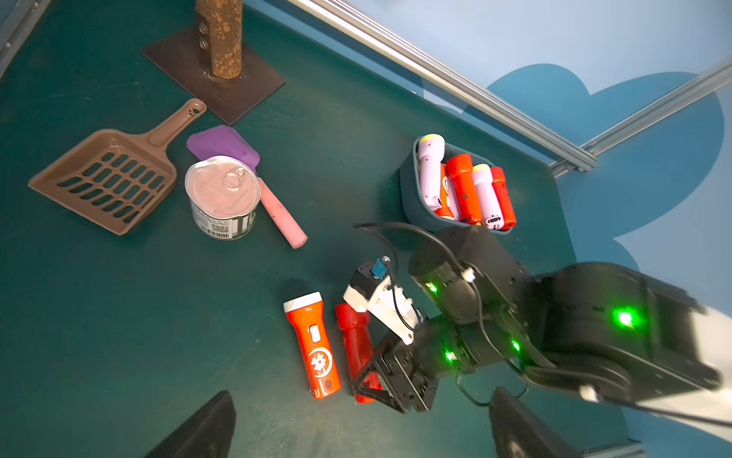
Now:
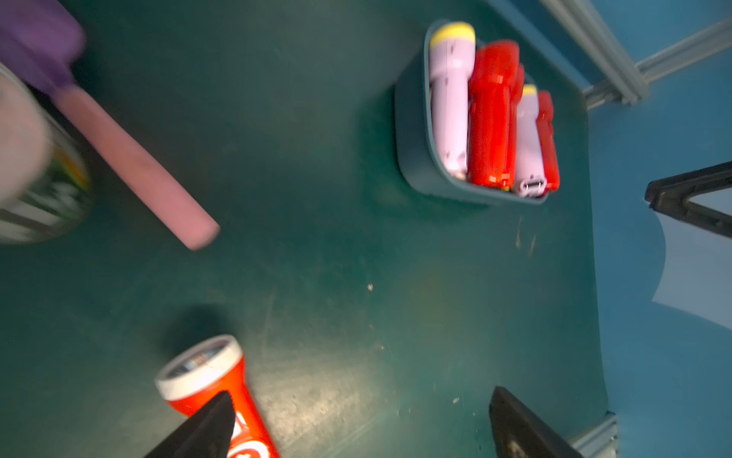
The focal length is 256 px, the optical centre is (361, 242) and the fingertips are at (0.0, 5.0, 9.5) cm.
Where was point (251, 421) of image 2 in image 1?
[324, 338]
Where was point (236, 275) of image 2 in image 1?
[312, 266]
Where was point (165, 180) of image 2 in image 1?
[287, 214]
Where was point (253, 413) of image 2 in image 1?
[324, 335]
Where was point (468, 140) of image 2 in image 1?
[442, 193]
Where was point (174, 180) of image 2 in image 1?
[290, 215]
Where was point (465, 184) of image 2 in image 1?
[443, 218]
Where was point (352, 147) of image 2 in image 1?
[375, 202]
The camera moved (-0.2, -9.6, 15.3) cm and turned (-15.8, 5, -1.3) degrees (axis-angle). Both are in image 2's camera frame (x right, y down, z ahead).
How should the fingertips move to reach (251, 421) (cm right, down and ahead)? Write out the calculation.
Match in image 1: (324, 338)
Lens distortion: small
Without the rotation = (324, 338) rotated by (15.8, -5, 1.3) degrees = (302, 263)
Disparity in y = 263 - 421 = -158 px
Pixels from centre = 263 - 242 = 21 px
Depth = (focal length * move down - pixels from centre * move ahead) / disparity = (256 * (-9.6) - 21 * 15.3) / (-158) = (-2457.6 - 321.3) / (-158) = -2778.9 / (-158) = 17.6 cm
Right of the camera: about -7.6 cm
Down from the camera: about 11.5 cm
From the fingertips = (right, down, depth) - fingertips = (-7.6, 11.5, 17.6) - (0.0, 5.0, 9.5) = (-7.6, 6.5, 8.1) cm
Between the fingers? no
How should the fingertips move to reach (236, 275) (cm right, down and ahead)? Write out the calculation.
Match in image 1: (312, 266)
Lens distortion: small
Without the rotation = (312, 266) rotated by (15.8, -5, 1.3) degrees = (288, 193)
Disparity in y = 193 - 275 = -82 px
Pixels from centre = 193 - 242 = -49 px
Depth = (focal length * move down - pixels from centre * move ahead) / disparity = (256 * (-9.6) - (-49) * 15.3) / (-82) = (-2457.6 - (-749.7)) / (-82) = -1707.9 / (-82) = 20.8 cm
Right of the camera: about -10.3 cm
Down from the camera: about 2.5 cm
From the fingertips = (right, down, depth) - fingertips = (-10.3, 2.5, 20.8) - (0.0, 5.0, 9.5) = (-10.3, -2.5, 11.3) cm
Between the fingers? no
